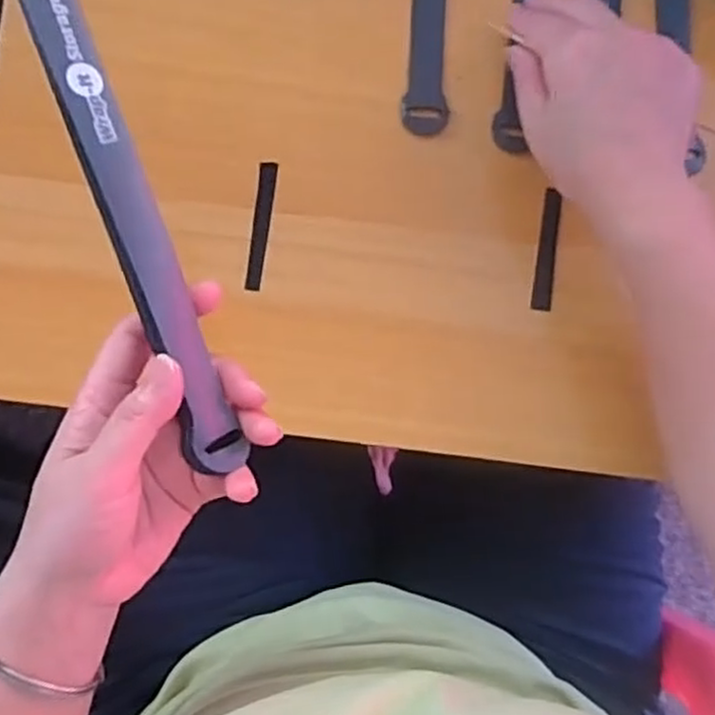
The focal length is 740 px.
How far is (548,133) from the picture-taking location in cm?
38.6

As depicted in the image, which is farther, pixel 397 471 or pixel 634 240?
pixel 397 471

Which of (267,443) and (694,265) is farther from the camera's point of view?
(694,265)

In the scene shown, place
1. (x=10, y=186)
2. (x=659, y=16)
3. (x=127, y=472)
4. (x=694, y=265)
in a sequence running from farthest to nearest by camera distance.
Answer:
(x=659, y=16) → (x=10, y=186) → (x=694, y=265) → (x=127, y=472)

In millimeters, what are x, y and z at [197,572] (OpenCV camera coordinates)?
(-103, 138, 463)

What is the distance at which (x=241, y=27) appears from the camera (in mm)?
438

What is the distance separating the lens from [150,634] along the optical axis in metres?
0.445

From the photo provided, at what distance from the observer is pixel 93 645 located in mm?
318

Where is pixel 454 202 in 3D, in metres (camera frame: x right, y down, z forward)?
(0.056, -0.088, 0.440)

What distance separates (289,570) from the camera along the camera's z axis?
18.92 inches

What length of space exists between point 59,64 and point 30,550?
0.189 metres

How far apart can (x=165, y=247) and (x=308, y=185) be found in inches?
6.01

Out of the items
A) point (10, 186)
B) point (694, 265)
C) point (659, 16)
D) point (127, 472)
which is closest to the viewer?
point (127, 472)

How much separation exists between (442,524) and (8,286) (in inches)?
12.01

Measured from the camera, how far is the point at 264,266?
422 mm

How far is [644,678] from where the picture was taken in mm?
497

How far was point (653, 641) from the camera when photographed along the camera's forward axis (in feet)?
1.654

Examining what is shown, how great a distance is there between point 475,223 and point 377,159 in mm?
67

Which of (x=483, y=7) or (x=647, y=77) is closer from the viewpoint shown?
(x=647, y=77)

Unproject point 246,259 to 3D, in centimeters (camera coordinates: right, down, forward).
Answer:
(-6.2, -5.4, 42.0)

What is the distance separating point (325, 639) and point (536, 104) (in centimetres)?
30.6

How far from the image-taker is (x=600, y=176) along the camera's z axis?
1.219ft

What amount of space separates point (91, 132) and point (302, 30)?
197mm
